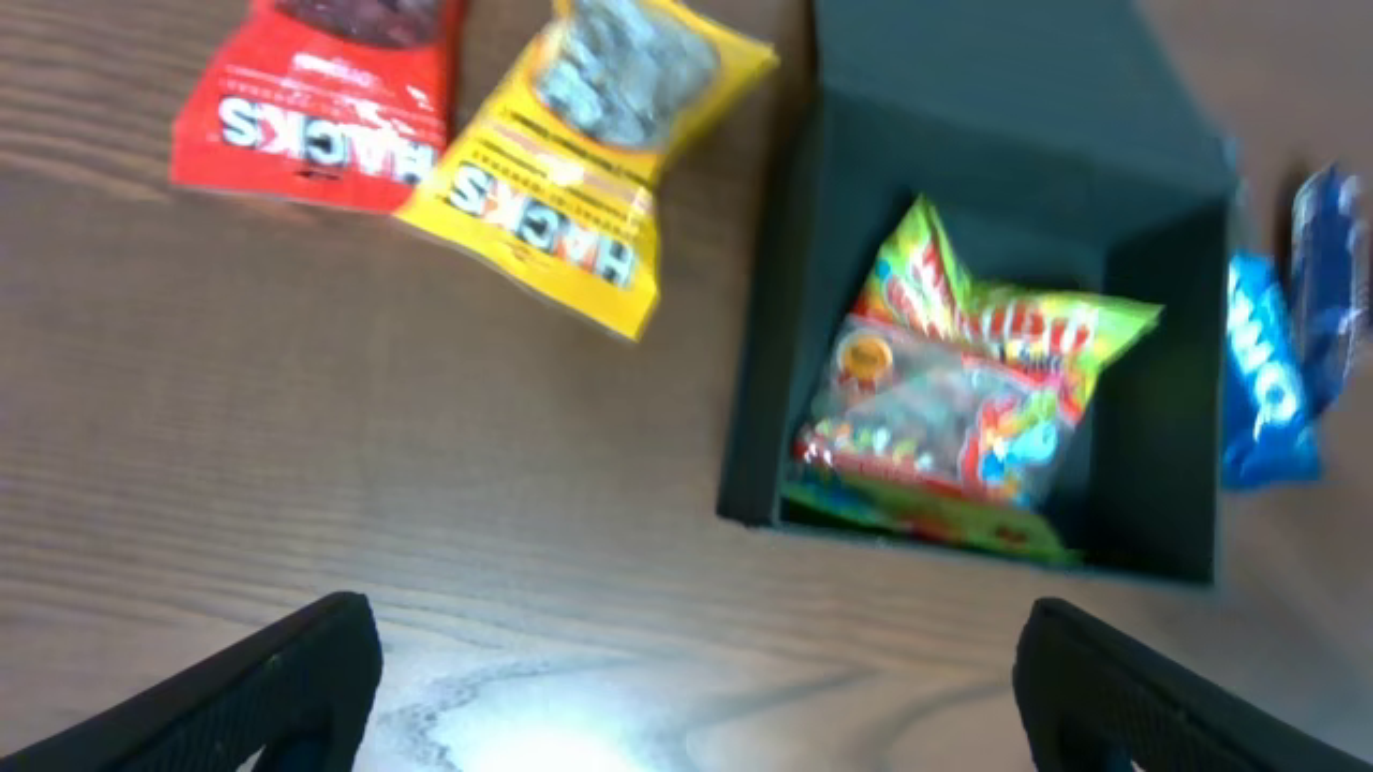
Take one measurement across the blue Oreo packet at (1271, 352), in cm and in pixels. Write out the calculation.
Physical size ≈ 11.4 cm
Edges: (1271, 264), (1271, 483)
Apparent size = 483 - 264 = 219 px
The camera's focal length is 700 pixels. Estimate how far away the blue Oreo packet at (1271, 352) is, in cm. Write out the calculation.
Depth = focal length * physical size / apparent size = 700 * 11.4 / 219 = 36.4 cm
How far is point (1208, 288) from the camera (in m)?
0.310
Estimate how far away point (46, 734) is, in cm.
27.6
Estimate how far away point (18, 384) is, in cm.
28.9
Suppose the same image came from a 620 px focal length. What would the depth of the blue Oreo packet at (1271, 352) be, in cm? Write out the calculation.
Depth = focal length * physical size / apparent size = 620 * 11.4 / 219 = 32.3 cm
